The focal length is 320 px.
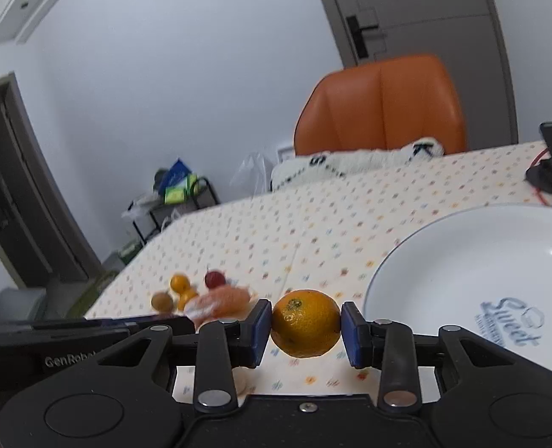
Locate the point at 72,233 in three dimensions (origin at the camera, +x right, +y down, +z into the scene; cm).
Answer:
(-181.4, 7.4, 240.3)

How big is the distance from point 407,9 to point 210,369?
1.72 metres

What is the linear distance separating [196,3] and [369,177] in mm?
1681

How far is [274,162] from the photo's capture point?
1.81 meters

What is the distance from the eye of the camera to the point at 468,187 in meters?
0.34

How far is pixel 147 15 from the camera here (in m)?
1.56

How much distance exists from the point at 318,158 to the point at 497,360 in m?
0.76

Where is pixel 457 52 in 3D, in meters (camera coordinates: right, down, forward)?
(0.886, -0.883, 1.242)

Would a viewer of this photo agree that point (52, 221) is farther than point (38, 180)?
Yes

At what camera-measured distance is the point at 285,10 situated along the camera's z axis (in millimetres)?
1393

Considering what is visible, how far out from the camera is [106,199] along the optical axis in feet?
7.94

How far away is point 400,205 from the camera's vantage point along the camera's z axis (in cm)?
36.5

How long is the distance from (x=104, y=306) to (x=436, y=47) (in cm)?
168.7

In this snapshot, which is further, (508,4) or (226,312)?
(508,4)

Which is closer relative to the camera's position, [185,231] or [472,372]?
[472,372]

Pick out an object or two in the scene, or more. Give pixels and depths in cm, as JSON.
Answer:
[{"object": "plate", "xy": [469, 257], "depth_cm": 22.2}, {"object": "orange", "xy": [306, 323], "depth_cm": 12.7}]

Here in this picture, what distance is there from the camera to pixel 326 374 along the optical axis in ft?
0.67

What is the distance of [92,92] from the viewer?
6.357 feet
